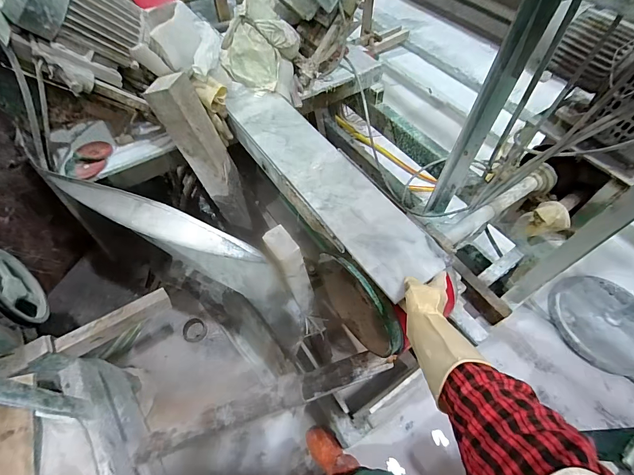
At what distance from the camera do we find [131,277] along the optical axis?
1.482 meters

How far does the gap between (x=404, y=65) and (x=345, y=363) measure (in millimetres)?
2360

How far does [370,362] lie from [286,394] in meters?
0.238

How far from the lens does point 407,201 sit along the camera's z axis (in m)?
1.473

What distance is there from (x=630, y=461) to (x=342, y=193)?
0.625m

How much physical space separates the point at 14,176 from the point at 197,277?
67.0 cm

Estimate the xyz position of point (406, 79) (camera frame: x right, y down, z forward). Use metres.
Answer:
(0.647, -1.139, 2.353)

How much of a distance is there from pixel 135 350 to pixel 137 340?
0.119 ft

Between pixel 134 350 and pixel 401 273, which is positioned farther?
pixel 134 350

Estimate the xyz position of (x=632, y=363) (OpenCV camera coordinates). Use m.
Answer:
(1.184, 0.473, 1.227)

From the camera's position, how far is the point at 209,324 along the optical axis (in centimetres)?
131.1

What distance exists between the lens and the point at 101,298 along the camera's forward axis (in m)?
1.335

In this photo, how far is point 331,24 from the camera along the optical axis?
927 mm

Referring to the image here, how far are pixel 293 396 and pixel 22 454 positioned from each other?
592 millimetres

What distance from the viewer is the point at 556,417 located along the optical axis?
30.5 centimetres

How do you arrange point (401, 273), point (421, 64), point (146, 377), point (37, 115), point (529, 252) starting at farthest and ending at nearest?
point (421, 64), point (146, 377), point (529, 252), point (37, 115), point (401, 273)

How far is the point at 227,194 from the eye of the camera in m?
0.927

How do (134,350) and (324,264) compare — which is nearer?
(324,264)

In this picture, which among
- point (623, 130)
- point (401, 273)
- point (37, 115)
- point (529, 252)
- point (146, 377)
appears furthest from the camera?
point (146, 377)

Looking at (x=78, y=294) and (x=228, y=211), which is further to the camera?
(x=78, y=294)

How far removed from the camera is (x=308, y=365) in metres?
1.043

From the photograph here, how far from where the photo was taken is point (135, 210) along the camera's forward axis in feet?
2.662

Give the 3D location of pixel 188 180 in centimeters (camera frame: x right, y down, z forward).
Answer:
(-58.4, -25.9, 148.0)
